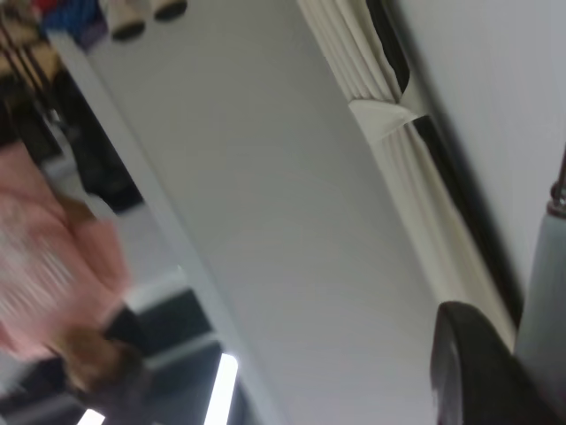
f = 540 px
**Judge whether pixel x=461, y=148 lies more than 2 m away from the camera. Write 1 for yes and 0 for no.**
0

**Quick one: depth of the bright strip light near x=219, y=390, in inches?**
The depth is 90.0 in.

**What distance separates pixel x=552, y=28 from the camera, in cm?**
It's roughly 60.0 cm from the lens.

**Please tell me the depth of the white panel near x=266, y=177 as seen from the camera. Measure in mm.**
The depth is 1538 mm.

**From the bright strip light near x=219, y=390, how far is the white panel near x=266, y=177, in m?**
Estimated: 1.146 m.

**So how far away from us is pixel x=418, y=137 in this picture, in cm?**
120.9 cm, roughly.

